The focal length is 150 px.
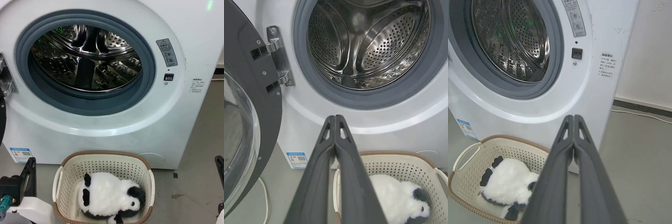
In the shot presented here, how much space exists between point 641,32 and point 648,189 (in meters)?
0.679

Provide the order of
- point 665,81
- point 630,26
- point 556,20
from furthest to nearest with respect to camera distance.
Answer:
point 665,81, point 556,20, point 630,26

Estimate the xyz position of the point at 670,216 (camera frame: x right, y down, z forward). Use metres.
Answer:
(0.381, 0.361, 0.487)

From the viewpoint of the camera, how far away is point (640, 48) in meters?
0.712

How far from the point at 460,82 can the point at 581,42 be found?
1.438ft

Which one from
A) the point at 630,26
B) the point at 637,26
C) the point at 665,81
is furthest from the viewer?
the point at 665,81

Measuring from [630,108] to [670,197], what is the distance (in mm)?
515

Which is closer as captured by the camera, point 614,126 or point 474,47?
point 474,47

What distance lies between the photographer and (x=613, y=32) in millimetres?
255

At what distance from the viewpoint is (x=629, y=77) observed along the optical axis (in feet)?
2.665

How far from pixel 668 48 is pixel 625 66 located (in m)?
0.207

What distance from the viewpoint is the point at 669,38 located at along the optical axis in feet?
2.095

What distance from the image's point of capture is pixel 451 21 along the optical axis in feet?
1.296

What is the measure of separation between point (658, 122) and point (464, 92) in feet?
3.093

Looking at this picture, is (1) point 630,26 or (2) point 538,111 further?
(2) point 538,111

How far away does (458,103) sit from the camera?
0.581 metres

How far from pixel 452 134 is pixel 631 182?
86.3 cm

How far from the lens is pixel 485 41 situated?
520 mm

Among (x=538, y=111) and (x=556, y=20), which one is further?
(x=538, y=111)

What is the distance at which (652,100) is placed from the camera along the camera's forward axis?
2.748 ft

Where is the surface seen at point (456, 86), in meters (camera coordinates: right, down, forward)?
(-0.346, -0.085, 0.521)

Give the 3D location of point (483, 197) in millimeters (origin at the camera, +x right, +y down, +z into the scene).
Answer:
(-231, 261, 471)

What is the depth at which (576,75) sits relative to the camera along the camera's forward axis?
352 mm
